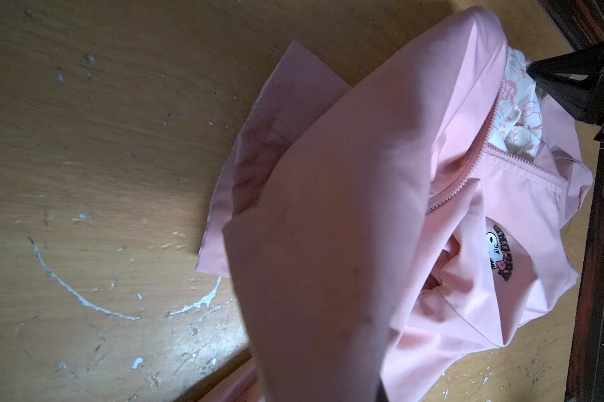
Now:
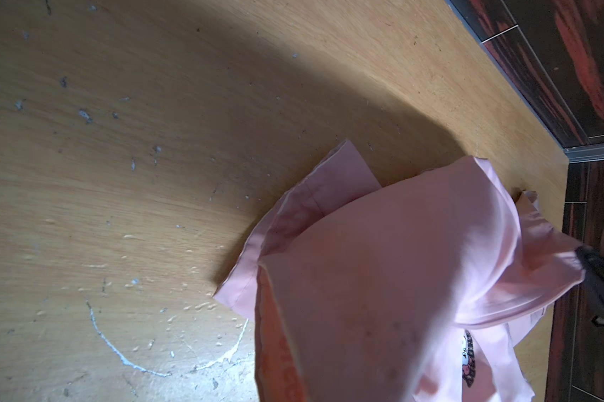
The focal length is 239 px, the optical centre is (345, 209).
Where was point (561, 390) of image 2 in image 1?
[589, 349]
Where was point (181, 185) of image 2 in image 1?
[125, 105]
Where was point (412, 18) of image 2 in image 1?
out of view
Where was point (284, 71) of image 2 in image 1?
out of view
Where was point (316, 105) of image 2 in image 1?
[290, 15]
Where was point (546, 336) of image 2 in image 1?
[573, 294]
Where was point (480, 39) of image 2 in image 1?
out of view
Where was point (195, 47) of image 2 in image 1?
out of view
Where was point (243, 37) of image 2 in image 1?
out of view
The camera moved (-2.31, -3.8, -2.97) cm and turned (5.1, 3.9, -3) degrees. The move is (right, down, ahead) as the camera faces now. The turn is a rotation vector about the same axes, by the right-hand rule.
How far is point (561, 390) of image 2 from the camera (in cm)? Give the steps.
Same point in image 1: (589, 349)
Lens distortion: small, but non-square pixels can throw off triangulation
Estimated depth ≈ 61.5 cm
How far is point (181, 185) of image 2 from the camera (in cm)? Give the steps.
Same point in image 1: (125, 105)
Lens distortion: small, but non-square pixels can throw off triangulation
Estimated depth ≈ 17.1 cm
